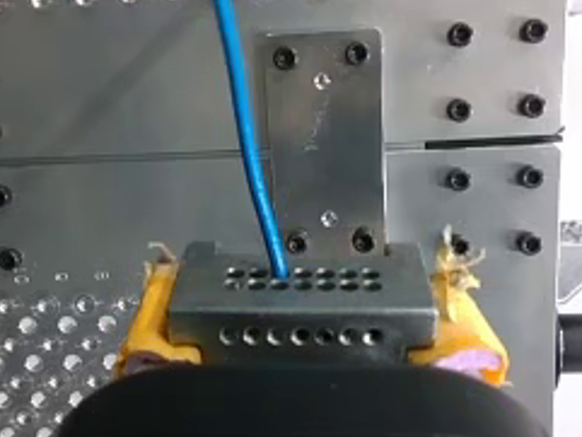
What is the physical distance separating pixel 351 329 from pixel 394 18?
22.4 cm

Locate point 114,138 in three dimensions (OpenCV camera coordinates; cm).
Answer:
(-8.1, -3.6, 33.4)

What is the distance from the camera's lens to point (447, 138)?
12.52 inches

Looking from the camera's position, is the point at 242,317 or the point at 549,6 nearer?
the point at 242,317

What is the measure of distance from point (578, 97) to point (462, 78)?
0.196 ft

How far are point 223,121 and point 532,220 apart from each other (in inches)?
5.70

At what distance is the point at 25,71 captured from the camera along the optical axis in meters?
0.332

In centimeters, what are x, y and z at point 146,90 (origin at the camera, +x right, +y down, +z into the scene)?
(-6.5, -5.7, 32.8)

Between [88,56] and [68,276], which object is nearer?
[88,56]

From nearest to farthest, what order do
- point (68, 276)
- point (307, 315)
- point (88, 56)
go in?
point (307, 315) < point (88, 56) < point (68, 276)

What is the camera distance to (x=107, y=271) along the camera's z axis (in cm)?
34.9

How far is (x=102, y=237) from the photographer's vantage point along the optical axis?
0.345 m

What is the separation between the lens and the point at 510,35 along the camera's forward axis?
306 mm

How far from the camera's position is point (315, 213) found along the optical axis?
1.073 feet

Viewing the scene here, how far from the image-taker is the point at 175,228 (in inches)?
13.41

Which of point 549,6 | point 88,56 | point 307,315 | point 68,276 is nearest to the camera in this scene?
point 307,315

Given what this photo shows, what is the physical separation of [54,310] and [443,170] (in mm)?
199

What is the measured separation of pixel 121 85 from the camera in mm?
329

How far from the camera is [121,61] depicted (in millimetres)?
326

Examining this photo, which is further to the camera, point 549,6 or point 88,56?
point 88,56

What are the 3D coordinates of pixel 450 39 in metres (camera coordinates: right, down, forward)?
(0.067, -0.075, 0.307)
